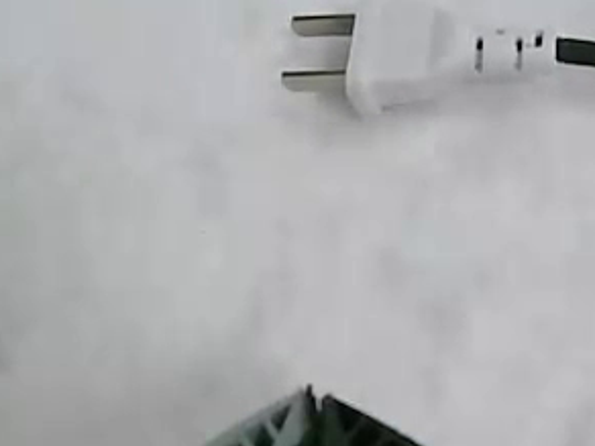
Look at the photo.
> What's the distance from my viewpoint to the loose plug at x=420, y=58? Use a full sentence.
The camera sees the loose plug at x=420, y=58 at a depth of 0.154 m.
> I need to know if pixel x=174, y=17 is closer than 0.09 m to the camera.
No.
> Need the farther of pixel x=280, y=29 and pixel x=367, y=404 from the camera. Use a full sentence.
Ranking pixel x=280, y=29 and pixel x=367, y=404 by depth, the farther comes out as pixel x=280, y=29.
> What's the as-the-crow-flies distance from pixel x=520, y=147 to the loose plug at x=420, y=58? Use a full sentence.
The Euclidean distance from pixel x=520, y=147 to the loose plug at x=420, y=58 measures 0.023 m.
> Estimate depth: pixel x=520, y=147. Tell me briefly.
Measured from the camera, pixel x=520, y=147 is 0.154 m away.
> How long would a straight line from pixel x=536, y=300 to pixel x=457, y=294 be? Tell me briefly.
The distance of pixel x=536, y=300 from pixel x=457, y=294 is about 0.013 m.
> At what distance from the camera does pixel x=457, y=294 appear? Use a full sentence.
The distance from the camera to pixel x=457, y=294 comes out to 0.148 m.
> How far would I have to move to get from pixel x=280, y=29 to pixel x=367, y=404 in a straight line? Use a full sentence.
A string stretched from pixel x=280, y=29 to pixel x=367, y=404 would measure 0.071 m.
